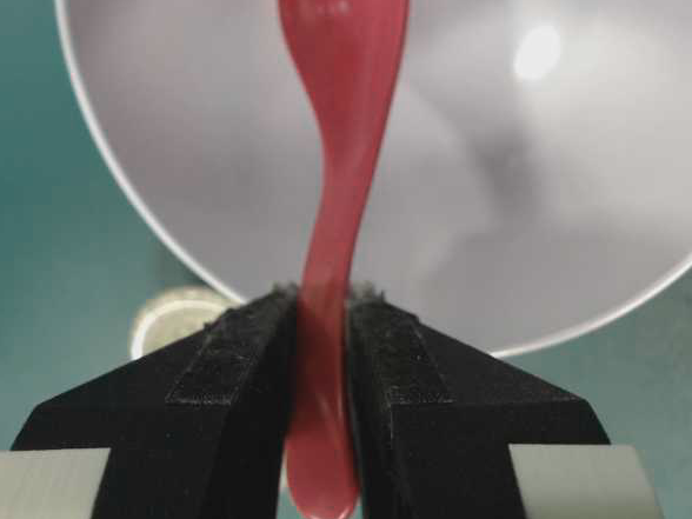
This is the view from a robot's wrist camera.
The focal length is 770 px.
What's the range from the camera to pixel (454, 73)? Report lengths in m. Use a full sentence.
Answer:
Pixel (454, 73) sits 0.206 metres from the camera.
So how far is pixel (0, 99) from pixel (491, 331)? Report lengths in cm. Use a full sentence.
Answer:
Measured point to point, pixel (0, 99) and pixel (491, 331) are 19.3 centimetres apart.
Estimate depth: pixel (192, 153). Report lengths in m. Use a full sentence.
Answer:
The estimated depth of pixel (192, 153) from the camera is 0.194 metres.
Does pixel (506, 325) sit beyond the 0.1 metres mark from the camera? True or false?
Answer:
True.
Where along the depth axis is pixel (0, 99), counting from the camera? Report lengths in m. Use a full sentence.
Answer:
The camera sees pixel (0, 99) at a depth of 0.269 metres.
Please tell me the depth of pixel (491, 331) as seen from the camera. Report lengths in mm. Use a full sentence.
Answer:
Relative to the camera, pixel (491, 331) sits at a depth of 183 millimetres.
